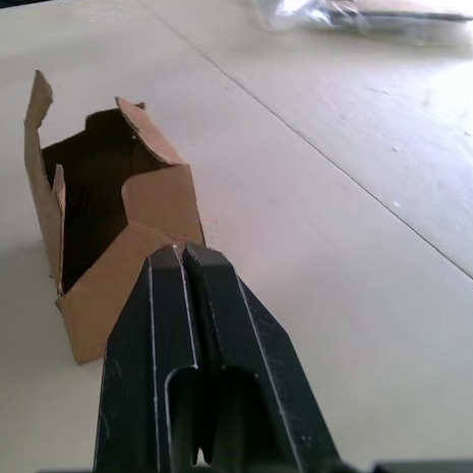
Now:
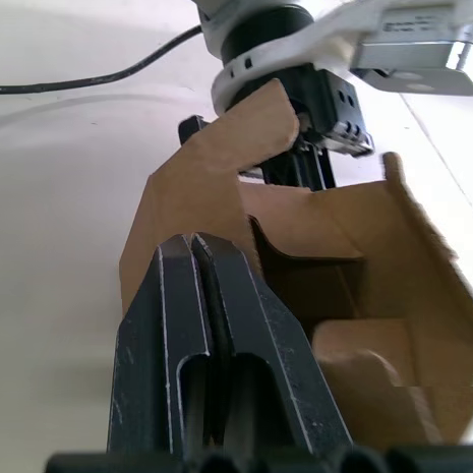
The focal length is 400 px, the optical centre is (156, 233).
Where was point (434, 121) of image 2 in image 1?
[251, 72]
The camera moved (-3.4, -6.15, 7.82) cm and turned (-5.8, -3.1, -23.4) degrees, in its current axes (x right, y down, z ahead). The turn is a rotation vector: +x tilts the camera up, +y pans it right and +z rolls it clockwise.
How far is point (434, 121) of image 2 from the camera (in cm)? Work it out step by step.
Same point in image 1: (251, 72)
Lens distortion: too large to triangulate
Depth by eye ~ 31.5 cm
